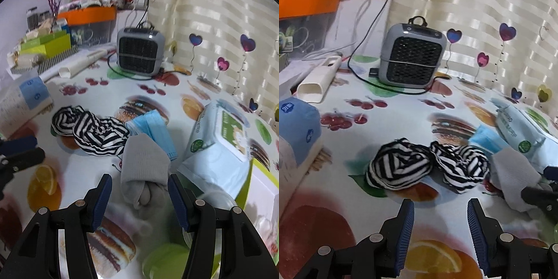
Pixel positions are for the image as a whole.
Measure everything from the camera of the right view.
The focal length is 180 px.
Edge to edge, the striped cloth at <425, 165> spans 5.0 cm.
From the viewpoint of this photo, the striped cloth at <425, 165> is 19.5 cm away.
